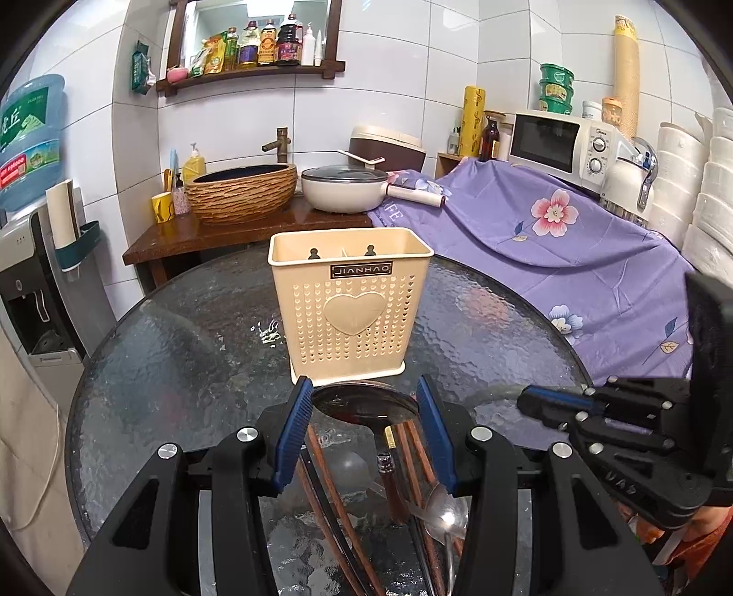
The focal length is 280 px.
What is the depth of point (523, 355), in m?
0.366
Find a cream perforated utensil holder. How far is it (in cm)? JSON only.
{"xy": [351, 294], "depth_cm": 24.4}
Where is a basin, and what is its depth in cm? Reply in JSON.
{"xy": [243, 190], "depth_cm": 68.4}
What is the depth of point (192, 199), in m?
0.687
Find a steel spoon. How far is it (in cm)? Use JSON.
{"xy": [447, 511], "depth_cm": 17.8}
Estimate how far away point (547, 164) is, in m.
0.750
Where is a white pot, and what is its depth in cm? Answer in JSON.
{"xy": [344, 188], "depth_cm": 75.9}
